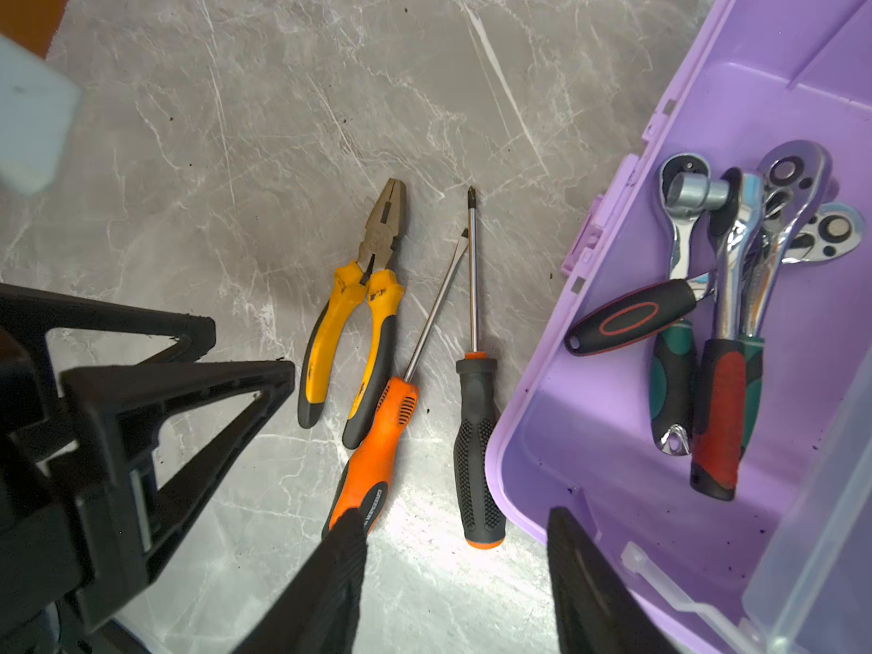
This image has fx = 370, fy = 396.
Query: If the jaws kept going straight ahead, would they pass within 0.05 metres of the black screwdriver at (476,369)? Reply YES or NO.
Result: YES
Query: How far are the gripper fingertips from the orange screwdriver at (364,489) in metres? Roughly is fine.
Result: 0.13 metres
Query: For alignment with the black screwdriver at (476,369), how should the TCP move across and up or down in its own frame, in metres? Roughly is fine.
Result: right by 0.01 metres, down by 0.03 metres
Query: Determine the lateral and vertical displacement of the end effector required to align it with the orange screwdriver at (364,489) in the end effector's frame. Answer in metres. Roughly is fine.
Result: left by 0.05 metres, down by 0.09 metres
